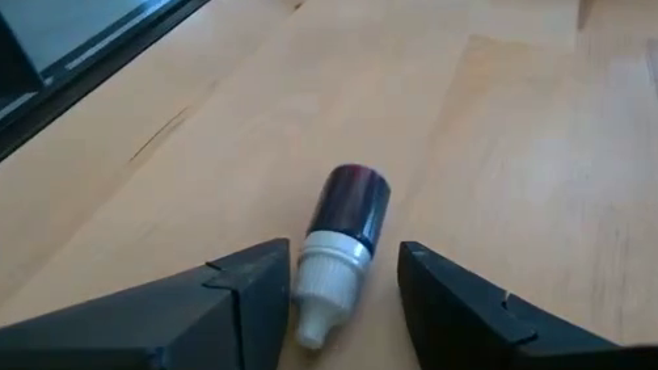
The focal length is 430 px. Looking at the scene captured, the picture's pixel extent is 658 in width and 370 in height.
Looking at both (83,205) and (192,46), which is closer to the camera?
(83,205)

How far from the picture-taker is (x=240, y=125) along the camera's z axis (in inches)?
5.97

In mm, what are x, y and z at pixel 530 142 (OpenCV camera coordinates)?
(65, -14, 141)

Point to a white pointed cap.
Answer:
[325,263]

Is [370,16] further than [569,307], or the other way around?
[370,16]

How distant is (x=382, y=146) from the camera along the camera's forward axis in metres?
0.142

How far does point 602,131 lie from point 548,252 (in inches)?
2.28

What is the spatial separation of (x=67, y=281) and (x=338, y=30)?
0.491ft

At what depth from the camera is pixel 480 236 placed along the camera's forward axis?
0.382ft

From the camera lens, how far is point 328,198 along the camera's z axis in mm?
110

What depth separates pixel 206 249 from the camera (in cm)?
11.5

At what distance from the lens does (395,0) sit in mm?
215

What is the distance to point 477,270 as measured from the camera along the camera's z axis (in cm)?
10.9

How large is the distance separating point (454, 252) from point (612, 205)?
0.049 m

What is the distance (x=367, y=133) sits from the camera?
0.481ft

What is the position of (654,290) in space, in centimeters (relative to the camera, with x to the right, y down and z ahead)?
(7.8, 2.5, 10.4)

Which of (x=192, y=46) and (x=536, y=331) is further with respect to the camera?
(x=192, y=46)
